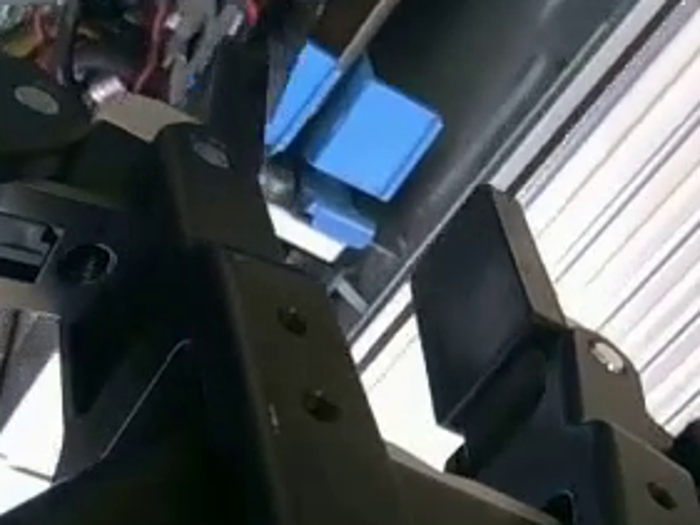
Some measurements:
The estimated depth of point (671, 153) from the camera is 43.1 centimeters.
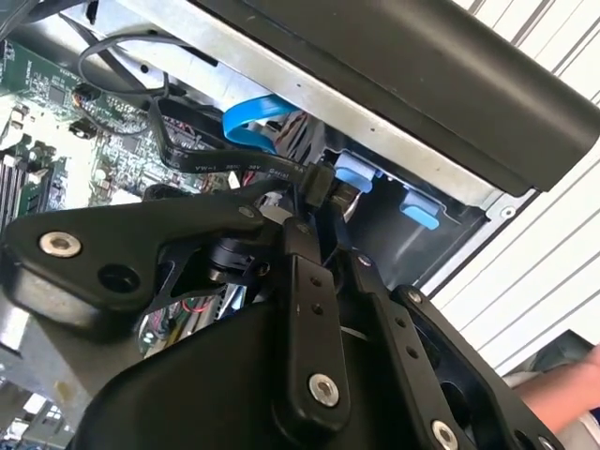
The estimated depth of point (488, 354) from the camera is 41.6 centimeters.
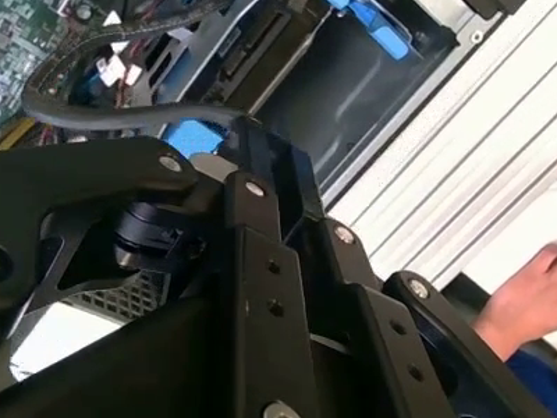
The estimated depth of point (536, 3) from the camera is 38.4 centimeters.
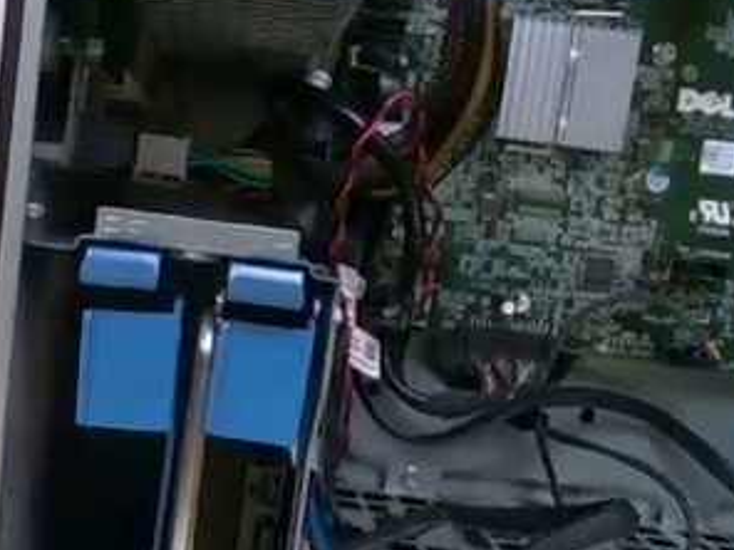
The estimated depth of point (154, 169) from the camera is 25.9 centimeters.
